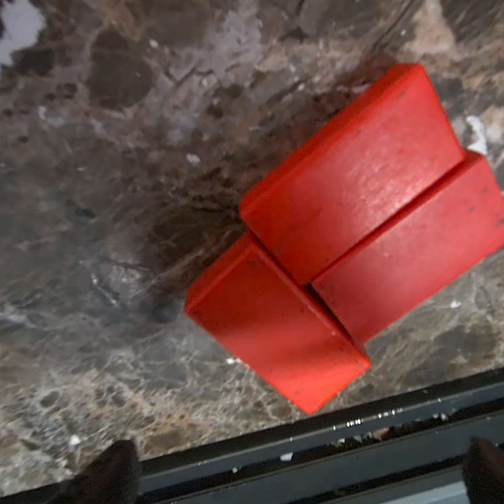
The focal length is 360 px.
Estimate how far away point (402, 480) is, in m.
0.178
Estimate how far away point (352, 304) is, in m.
0.114
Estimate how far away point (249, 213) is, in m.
0.098
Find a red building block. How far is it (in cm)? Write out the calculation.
Location: (249, 305)
Edge pixels: (244, 361), (309, 296)
Size in the image = √((309 − 244)² + (361 − 296)²) = 92 px
Physical size ≈ 2.9 cm
Distance = focal length × physical size / size in the image = 360 × 2.9 / 92 = 11.3 cm
